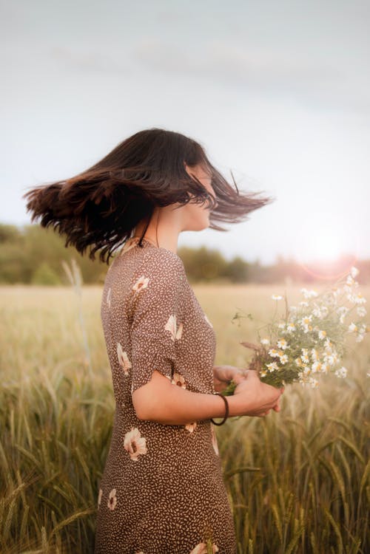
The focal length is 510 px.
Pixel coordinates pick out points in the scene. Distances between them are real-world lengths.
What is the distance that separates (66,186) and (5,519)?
1063mm

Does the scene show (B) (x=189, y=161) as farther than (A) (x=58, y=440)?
No

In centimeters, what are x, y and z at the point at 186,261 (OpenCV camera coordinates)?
(10, -84, 2672)

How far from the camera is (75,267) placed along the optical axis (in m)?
3.03

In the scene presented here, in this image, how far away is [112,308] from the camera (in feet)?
4.48

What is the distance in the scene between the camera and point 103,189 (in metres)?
1.43

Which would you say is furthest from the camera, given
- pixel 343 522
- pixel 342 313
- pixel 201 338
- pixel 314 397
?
pixel 314 397

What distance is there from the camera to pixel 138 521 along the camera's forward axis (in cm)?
136

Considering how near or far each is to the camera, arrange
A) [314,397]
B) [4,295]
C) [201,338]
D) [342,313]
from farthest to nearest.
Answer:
[4,295], [314,397], [342,313], [201,338]

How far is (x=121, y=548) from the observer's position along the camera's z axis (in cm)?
140

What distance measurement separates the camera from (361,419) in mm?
2803

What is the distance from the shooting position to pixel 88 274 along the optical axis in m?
24.5

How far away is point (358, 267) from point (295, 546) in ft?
3.49

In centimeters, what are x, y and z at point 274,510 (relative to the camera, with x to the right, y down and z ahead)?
(26, 67, 146)

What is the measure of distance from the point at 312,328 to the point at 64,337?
146 inches

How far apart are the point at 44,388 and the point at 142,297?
6.14 ft

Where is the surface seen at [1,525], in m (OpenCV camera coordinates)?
(-0.55, 0.75, 1.53)

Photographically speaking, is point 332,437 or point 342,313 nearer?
point 342,313

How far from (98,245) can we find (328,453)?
67.3 inches

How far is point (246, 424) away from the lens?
8.90ft

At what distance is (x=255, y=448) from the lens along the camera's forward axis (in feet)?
8.64

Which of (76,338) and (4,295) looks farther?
(4,295)

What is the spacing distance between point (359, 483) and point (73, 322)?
4.31 meters
